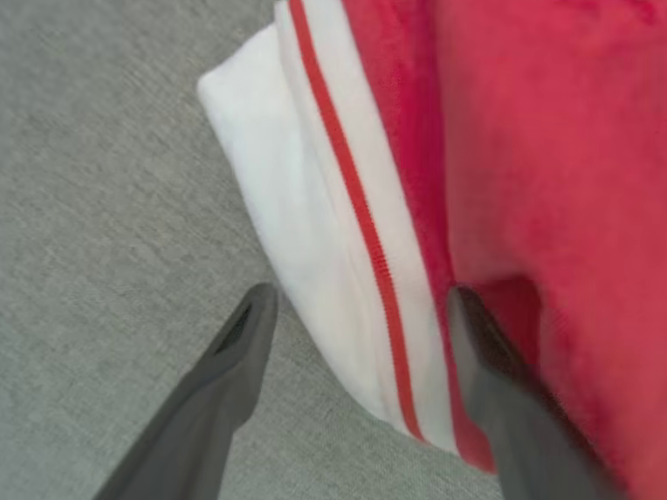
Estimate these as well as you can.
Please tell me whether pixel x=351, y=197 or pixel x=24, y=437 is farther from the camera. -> pixel x=24, y=437
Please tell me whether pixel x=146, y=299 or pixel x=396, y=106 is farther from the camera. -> pixel x=146, y=299
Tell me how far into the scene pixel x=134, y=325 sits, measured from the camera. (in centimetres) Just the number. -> 12.0
